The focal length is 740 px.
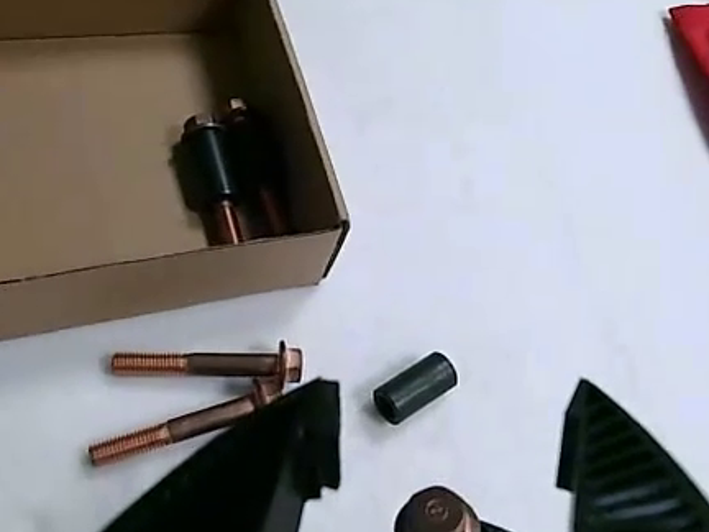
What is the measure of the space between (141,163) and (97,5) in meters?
0.078

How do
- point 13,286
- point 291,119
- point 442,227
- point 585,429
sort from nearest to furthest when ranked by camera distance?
point 585,429
point 13,286
point 291,119
point 442,227

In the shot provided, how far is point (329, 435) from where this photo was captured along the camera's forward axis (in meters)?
0.123

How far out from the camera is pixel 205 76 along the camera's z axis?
37.7cm

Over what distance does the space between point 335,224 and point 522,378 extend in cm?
11.9

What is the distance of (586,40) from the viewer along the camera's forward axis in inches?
18.08

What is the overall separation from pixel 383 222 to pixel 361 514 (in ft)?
0.460

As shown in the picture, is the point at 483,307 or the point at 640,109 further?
the point at 640,109

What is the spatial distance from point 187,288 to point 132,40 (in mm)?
148

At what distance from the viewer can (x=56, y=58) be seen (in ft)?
1.188

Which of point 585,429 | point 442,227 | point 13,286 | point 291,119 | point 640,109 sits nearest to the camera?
point 585,429

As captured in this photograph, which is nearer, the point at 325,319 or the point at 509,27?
the point at 325,319

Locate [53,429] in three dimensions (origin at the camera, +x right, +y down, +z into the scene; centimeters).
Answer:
(-11.5, 6.2, 28.6)

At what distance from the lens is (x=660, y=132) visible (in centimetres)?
43.7

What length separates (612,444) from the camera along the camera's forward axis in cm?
11.1

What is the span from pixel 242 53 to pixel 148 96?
0.176ft

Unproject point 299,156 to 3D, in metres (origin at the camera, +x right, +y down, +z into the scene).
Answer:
(-0.024, -0.048, 0.328)

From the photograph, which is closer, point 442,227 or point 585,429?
point 585,429

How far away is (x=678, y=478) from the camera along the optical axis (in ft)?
0.332

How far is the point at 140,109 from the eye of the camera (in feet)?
1.181

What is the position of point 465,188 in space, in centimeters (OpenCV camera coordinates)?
(5.8, -4.1, 38.6)

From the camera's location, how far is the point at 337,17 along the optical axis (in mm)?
420

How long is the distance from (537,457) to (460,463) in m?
0.037
